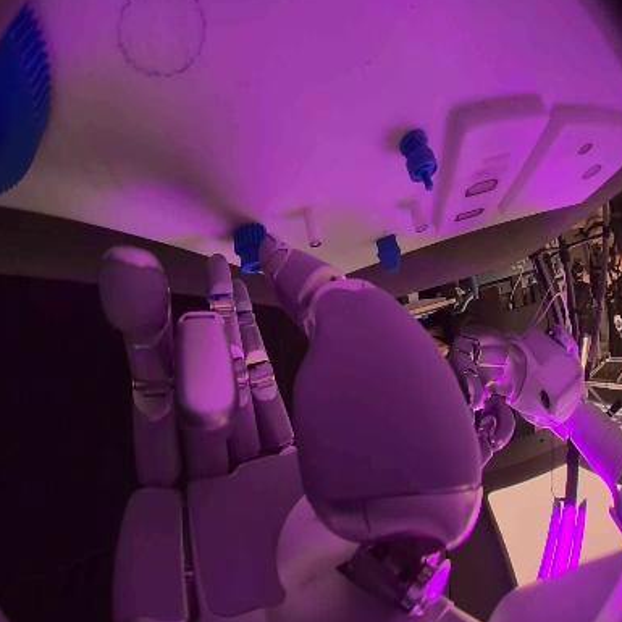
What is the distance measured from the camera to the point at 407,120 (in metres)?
0.075

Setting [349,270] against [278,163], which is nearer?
[278,163]

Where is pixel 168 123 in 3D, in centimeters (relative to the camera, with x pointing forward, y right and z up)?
(5.3, -4.6, 5.1)

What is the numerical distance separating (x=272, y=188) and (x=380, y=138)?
0.054 m

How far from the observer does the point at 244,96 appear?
5.5 cm

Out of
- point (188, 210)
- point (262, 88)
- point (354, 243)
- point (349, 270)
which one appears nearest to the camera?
point (262, 88)

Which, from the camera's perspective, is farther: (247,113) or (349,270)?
(349,270)

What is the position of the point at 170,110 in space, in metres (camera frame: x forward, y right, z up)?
(0.049, -0.043, 0.052)

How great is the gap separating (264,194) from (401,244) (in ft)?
0.520

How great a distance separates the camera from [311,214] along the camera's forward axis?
0.413ft

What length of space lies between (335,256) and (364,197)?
0.277ft

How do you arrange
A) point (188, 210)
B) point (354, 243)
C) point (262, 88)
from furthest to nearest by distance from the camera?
1. point (354, 243)
2. point (188, 210)
3. point (262, 88)

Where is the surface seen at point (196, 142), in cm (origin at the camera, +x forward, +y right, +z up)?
(6.4, -4.1, 5.0)

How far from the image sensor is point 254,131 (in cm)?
6.9

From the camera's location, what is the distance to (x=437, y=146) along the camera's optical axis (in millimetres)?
89

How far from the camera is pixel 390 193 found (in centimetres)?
12.5

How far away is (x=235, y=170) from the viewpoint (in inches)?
3.28

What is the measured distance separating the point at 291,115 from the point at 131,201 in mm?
76

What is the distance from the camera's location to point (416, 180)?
8.9 cm

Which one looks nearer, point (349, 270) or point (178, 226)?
point (178, 226)

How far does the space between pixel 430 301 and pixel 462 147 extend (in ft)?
4.878

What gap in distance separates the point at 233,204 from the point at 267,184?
2.0 cm

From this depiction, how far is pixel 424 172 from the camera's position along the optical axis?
0.084m
